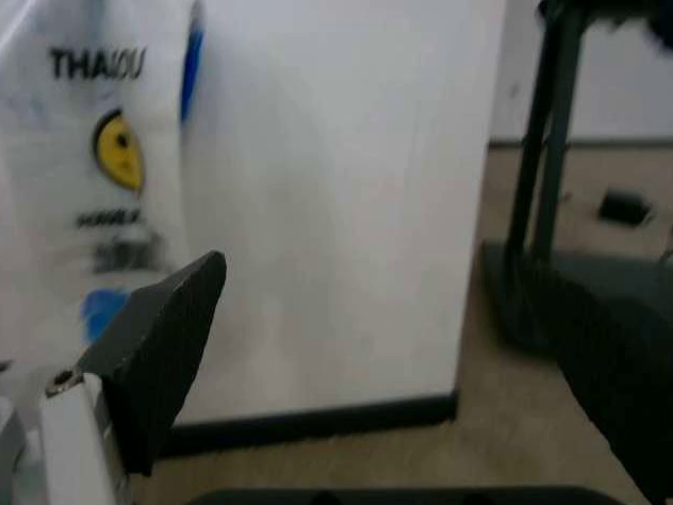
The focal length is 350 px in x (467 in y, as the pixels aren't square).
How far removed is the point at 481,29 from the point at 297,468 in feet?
1.951

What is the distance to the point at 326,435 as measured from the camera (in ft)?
2.105

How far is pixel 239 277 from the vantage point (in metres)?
0.537

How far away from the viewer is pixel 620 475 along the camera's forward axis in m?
0.607

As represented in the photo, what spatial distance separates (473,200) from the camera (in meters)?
0.560

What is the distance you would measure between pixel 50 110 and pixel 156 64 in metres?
0.185

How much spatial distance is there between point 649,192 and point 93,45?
2465 millimetres

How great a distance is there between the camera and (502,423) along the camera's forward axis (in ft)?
2.282

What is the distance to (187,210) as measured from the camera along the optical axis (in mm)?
496

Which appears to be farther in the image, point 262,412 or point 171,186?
point 262,412

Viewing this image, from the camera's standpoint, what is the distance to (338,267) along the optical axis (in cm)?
55.7

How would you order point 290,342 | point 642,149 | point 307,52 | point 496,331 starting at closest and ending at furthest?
1. point 307,52
2. point 290,342
3. point 496,331
4. point 642,149

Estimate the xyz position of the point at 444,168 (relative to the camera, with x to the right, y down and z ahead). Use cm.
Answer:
(16.6, -9.7, 53.8)

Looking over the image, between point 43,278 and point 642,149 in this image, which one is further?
point 642,149

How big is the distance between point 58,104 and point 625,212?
200.9cm

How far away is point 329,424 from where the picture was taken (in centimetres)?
63.8

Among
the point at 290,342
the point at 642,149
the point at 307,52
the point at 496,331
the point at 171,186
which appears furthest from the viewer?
the point at 642,149

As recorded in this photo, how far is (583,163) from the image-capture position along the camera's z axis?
7.535 feet

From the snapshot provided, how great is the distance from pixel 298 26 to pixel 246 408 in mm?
468

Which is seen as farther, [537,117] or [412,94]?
[537,117]

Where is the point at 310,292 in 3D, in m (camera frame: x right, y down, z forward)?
(-0.043, 0.049, 0.562)

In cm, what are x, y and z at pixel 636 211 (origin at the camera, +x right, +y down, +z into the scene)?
(133.0, -13.6, 154.2)

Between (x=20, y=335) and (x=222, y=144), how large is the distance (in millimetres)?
377
